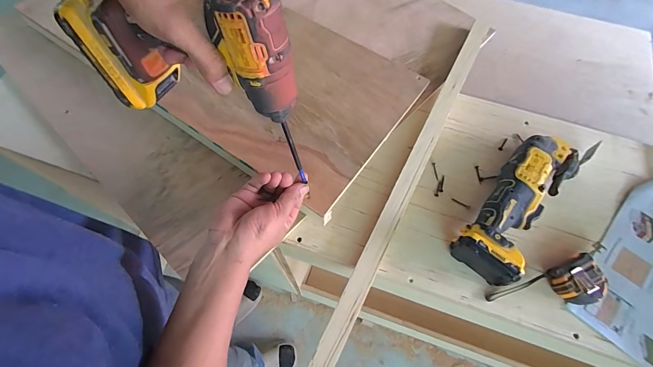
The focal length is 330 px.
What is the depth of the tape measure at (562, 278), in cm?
46.0
